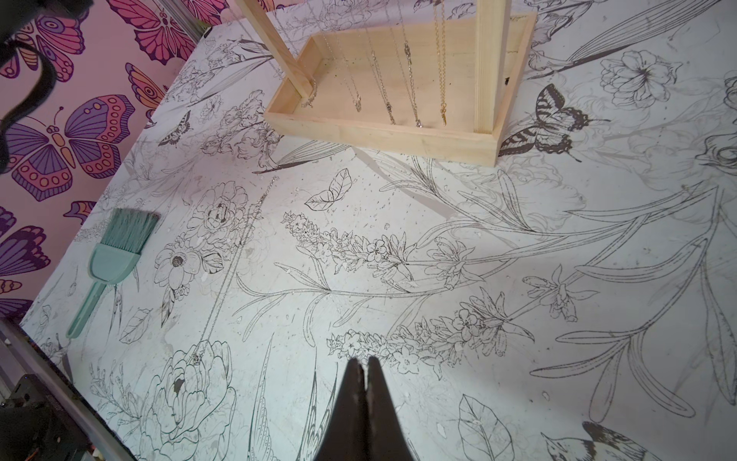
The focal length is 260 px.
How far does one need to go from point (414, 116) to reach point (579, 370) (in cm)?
26.6

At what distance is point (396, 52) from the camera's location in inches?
13.76

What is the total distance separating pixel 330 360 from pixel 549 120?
0.298 metres

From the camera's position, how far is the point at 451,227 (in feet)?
0.808

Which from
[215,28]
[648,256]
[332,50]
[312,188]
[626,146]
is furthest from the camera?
[215,28]

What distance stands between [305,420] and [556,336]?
0.214 m

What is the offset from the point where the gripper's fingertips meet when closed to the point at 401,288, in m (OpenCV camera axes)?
(0.037, 0.003, 0.147)

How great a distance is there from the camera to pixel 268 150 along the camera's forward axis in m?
0.389

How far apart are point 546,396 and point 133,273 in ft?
1.719

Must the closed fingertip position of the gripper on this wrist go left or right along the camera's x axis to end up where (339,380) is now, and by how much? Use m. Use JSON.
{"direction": "left", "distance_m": 0.020}

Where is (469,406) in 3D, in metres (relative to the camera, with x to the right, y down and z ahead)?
(0.080, 0.125, 0.192)

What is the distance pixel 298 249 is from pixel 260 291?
61 millimetres

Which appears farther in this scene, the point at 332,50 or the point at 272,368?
the point at 332,50

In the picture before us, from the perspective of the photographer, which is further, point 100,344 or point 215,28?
point 215,28

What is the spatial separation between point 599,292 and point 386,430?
0.210 meters

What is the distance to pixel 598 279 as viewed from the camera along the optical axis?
7.57 inches

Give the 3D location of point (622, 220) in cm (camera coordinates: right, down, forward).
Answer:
(20.2, -0.4, 20.0)

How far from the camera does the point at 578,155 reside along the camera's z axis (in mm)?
230

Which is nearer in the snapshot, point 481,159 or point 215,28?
point 481,159

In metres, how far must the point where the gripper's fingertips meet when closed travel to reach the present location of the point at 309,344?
0.176

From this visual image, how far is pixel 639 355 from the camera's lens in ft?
0.558

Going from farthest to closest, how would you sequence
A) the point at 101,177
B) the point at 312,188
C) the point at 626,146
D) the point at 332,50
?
the point at 101,177
the point at 332,50
the point at 312,188
the point at 626,146

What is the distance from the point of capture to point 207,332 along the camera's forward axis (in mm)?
303

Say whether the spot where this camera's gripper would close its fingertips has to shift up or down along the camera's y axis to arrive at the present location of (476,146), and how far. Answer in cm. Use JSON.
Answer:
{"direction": "up", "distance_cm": 11.8}

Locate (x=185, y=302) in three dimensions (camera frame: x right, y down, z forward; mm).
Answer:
(-226, 92, 334)

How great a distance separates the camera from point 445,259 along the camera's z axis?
237 mm

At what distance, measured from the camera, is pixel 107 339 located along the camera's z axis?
14.18 inches
